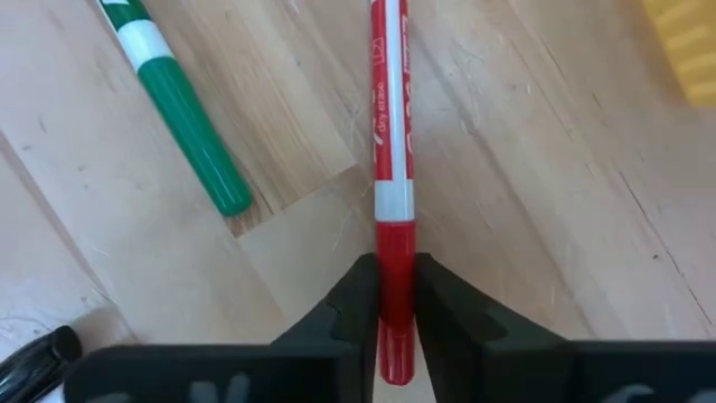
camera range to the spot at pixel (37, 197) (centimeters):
10.5
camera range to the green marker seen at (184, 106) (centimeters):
9.4
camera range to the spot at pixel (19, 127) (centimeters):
10.3
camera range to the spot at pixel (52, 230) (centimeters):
10.6
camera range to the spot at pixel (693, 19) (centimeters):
9.2
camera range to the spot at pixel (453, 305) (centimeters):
7.3
